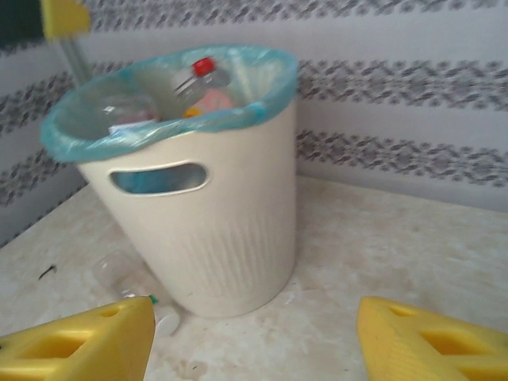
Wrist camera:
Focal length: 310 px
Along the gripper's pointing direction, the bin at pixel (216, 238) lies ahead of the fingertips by 21 centimetres.
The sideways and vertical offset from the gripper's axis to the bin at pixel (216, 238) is 4 centimetres to the left and 11 centimetres down.
